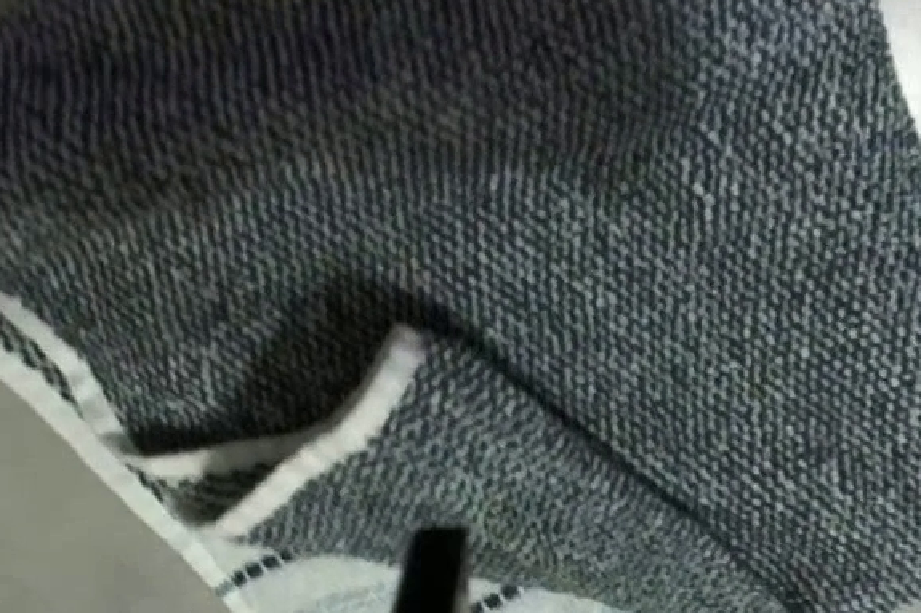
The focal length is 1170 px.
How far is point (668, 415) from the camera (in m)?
0.301
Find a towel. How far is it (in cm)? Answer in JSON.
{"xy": [607, 208], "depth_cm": 27.8}
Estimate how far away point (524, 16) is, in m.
0.260
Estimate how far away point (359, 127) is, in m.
0.254
